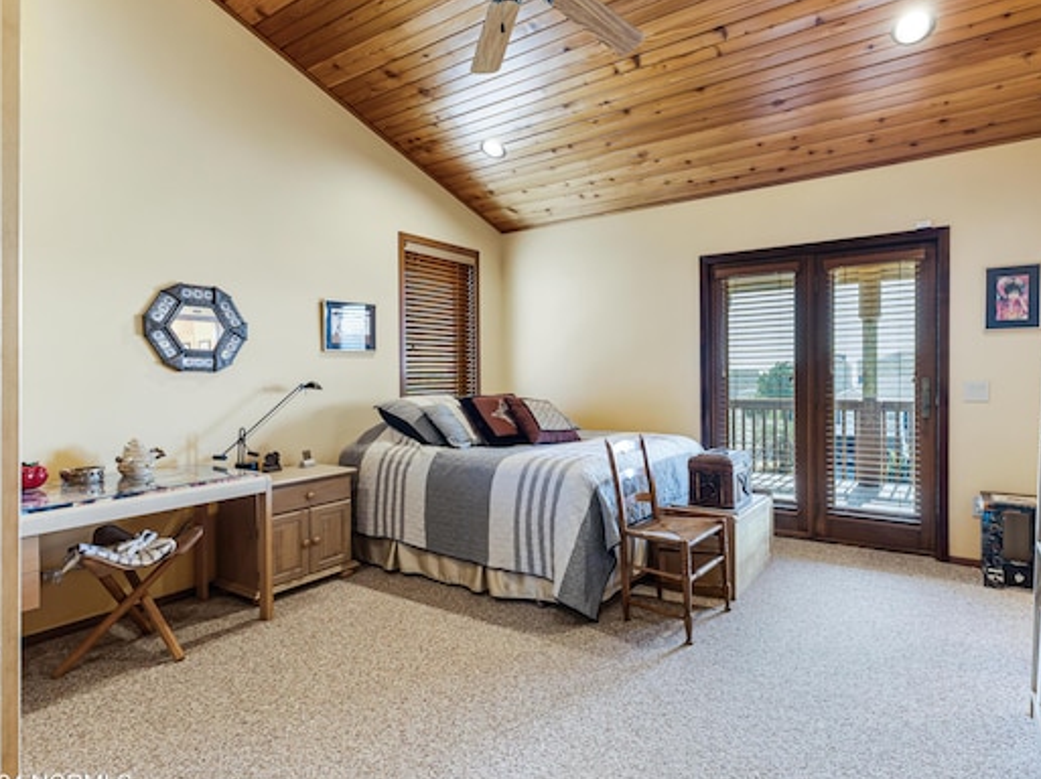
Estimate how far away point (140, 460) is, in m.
2.76
